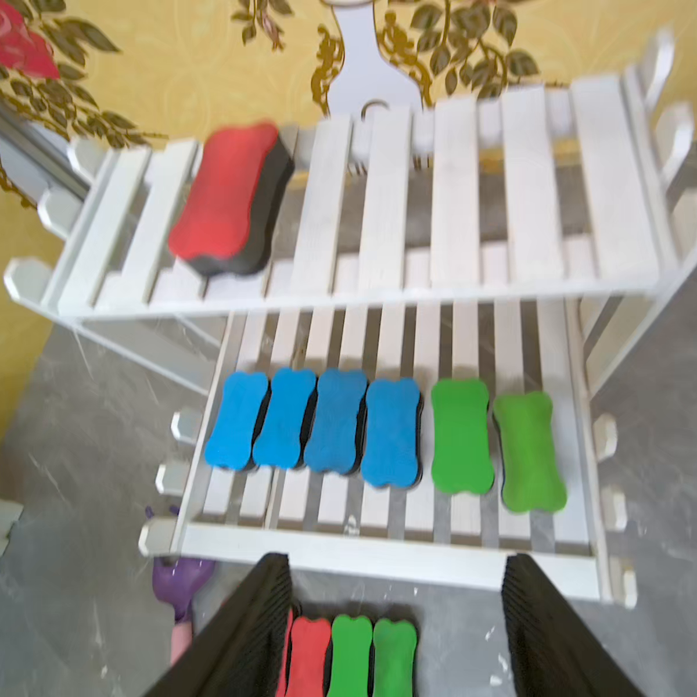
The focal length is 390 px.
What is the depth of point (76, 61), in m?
0.495
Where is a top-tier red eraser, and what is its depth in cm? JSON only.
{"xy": [220, 238], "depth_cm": 16.6}
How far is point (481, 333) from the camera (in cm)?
31.4
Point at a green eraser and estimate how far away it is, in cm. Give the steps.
Position in the image: (534, 487)
Endpoints: (502, 455), (554, 450)
Apparent size = sqrt((554 - 502)**2 + (455 - 450)**2) = 52 px
Real size ~ 3.1 cm
Distance from the camera = focal length * real size / apparent size = 390 * 3.1 / 52 = 23.2 cm
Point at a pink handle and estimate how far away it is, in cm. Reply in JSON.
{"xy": [181, 632], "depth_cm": 38.3}
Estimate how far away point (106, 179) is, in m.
0.228
